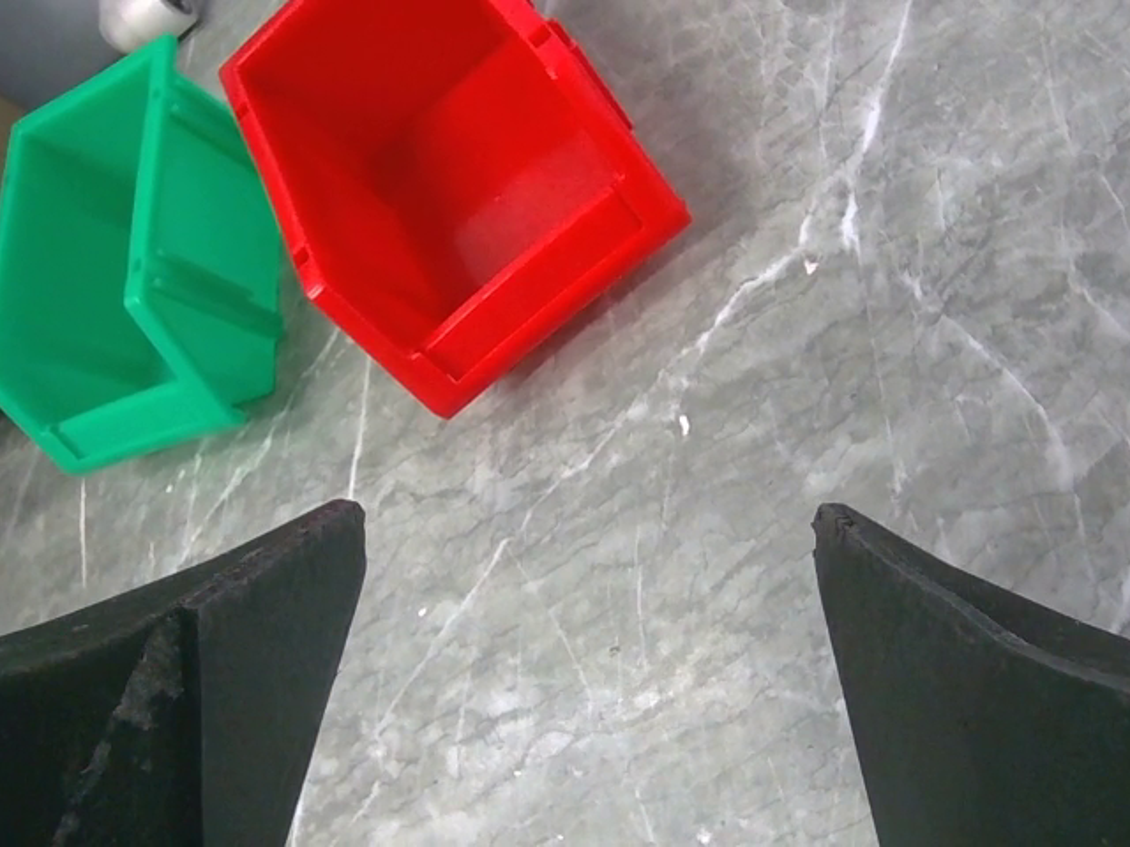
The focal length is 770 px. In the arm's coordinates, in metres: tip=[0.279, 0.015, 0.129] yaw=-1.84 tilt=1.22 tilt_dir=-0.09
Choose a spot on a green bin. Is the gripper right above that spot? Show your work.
Green bin: at (177, 224)
Where the gripper would land: (759, 576)
Gap right in the picture ≈ -0.231 m
Gap up in the picture ≈ 0.153 m
Picture right, in the arm's axes = (cos(yaw), sin(yaw)) = (cos(-1.84), sin(-1.84)) = (-0.266, -0.964)
Picture up, in the arm's axes = (-sin(yaw), cos(yaw)) = (0.964, -0.266)
Move = gap right * picture right + gap up * picture up = -0.231 * (-0.266, -0.964) + 0.153 * (0.964, -0.266) = (0.209, 0.182) m
Goal = tip + move = (0.279, 0.015) + (0.209, 0.182) = (0.488, 0.197) m
Distance to move = sqrt(0.209^2 + 0.182^2) = 0.277 m
Lined up (within 0.02 m)? 0.277 >= 0.02, so no
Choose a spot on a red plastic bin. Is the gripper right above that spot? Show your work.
Red plastic bin: at (472, 194)
Where the gripper would land: (759, 576)
Gap right in the picture ≈ -0.122 m
Gap up in the picture ≈ 0.176 m
Picture right, in the arm's axes = (cos(yaw), sin(yaw)) = (cos(-1.84), sin(-1.84)) = (-0.266, -0.964)
Picture up, in the arm's axes = (-sin(yaw), cos(yaw)) = (0.964, -0.266)
Move = gap right * picture right + gap up * picture up = -0.122 * (-0.266, -0.964) + 0.176 * (0.964, -0.266) = (0.202, 0.071) m
Goal = tip + move = (0.279, 0.015) + (0.202, 0.071) = (0.481, 0.086) m
Distance to move = sqrt(0.202^2 + 0.071^2) = 0.214 m
Lined up (within 0.02 m)? 0.214 >= 0.02, so no
